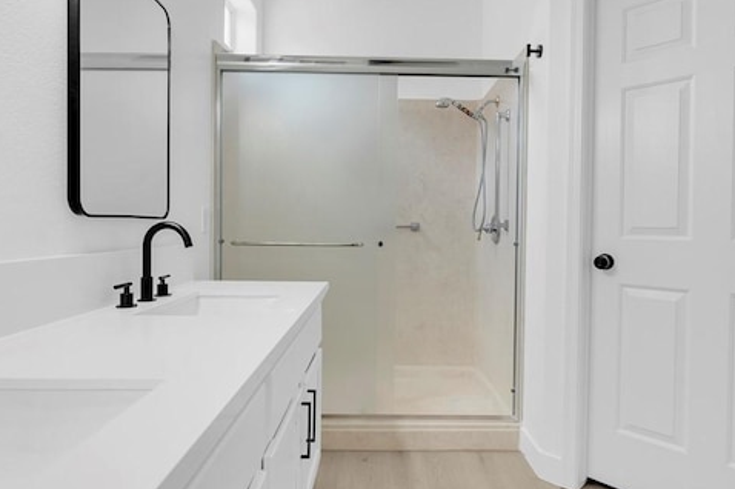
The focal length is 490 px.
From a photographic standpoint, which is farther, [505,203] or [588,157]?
[505,203]

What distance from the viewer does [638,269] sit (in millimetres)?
1783

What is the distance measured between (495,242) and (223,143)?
1.50 metres

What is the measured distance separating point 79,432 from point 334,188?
1.76 m

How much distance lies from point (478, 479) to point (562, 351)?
62 cm

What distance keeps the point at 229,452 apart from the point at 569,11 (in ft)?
6.37

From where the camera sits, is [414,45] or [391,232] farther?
[414,45]

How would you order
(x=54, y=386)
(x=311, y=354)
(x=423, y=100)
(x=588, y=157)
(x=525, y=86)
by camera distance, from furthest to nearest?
(x=423, y=100) → (x=525, y=86) → (x=588, y=157) → (x=311, y=354) → (x=54, y=386)

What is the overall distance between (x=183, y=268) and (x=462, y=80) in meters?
1.99

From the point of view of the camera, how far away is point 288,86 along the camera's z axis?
231 centimetres

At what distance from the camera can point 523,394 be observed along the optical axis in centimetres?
226

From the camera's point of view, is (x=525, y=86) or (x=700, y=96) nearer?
(x=700, y=96)

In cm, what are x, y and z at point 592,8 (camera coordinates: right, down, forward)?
(88, -92, 185)

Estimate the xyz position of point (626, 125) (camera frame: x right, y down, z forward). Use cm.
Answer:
(98, -45, 180)

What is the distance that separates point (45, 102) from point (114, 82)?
313 mm

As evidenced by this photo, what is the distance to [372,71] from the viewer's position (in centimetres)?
229

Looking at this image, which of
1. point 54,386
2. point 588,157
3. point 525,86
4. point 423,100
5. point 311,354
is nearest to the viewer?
point 54,386

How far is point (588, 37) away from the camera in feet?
6.03

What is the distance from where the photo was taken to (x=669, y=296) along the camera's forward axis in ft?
5.62

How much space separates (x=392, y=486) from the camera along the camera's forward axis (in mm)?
1941

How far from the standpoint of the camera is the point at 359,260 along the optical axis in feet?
7.75

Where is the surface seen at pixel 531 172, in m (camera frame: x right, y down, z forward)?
(0.75, -0.33, 2.19)

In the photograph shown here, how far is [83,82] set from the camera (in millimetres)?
1211
